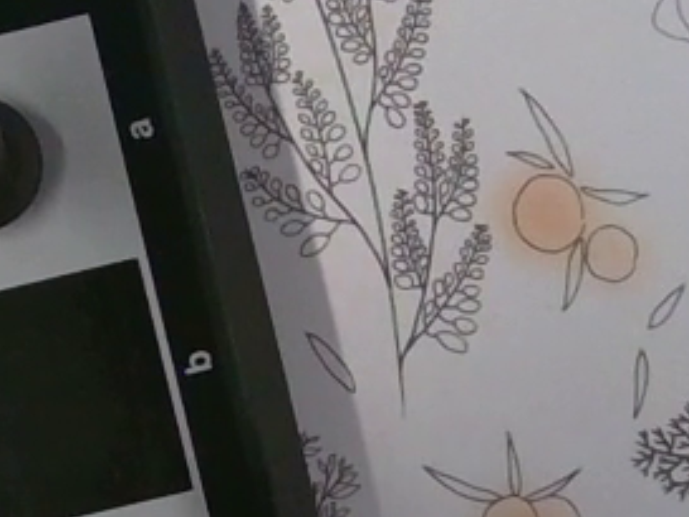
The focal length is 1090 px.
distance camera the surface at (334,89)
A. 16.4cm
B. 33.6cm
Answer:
A
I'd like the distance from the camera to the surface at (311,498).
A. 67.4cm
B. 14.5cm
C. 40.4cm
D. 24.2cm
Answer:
B
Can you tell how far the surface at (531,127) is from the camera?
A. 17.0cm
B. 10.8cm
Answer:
A
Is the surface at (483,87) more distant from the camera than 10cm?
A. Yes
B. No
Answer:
A
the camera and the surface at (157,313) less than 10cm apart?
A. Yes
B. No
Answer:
B
